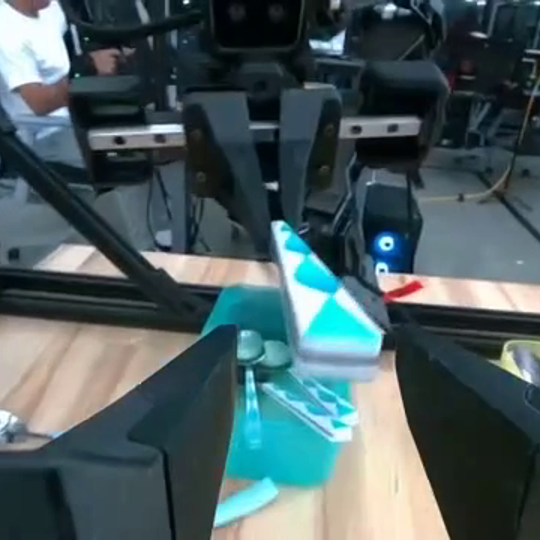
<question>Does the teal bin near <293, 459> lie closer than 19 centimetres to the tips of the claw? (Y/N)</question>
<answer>N</answer>
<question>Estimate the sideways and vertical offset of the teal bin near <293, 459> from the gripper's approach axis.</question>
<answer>left: 0.3 centimetres / down: 19.3 centimetres</answer>
